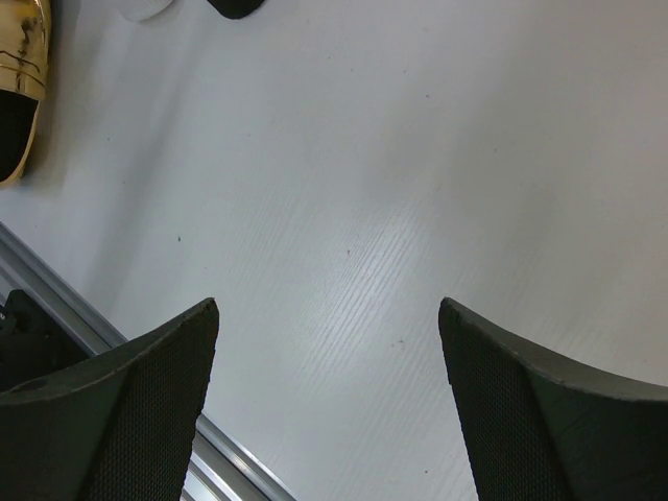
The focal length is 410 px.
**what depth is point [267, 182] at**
14.7 in

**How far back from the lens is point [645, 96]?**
10.2 in

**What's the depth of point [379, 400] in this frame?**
12.7 in

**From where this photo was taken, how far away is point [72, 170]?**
19.1 in

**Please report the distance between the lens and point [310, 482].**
13.5 in

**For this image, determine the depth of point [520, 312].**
11.2 in

